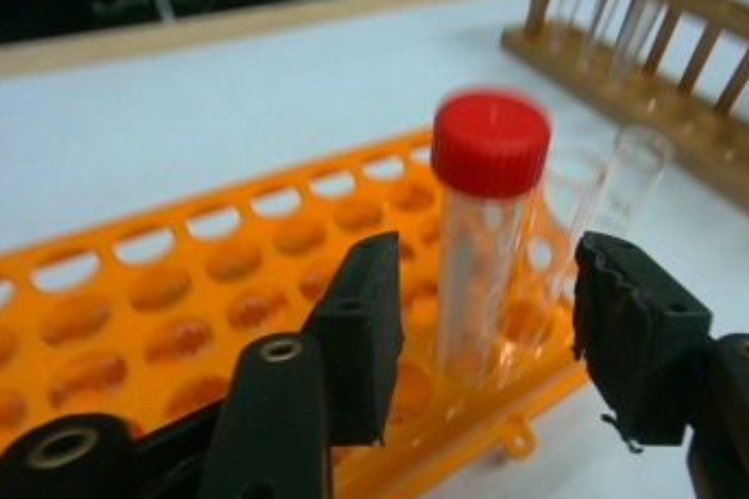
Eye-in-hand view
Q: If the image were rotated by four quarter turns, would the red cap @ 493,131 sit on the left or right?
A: right
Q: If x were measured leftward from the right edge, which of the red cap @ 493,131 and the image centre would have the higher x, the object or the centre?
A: the centre
